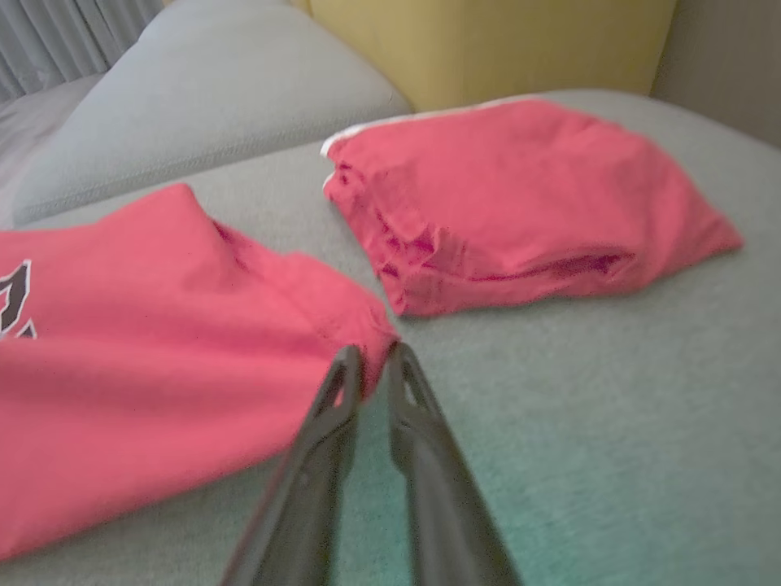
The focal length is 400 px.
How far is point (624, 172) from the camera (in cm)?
19.1
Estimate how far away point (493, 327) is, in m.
0.176
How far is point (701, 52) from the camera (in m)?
0.460
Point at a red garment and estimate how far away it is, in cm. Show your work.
Location: (515, 204)
Opposite edges: (348, 222), (690, 182)
Apparent span = √((690 - 348)² + (222 - 182)²) = 344 px
Real span ≈ 17.0 cm
Distance from the camera = focal length × real span / apparent span = 400 × 17.0 / 344 = 19.8 cm
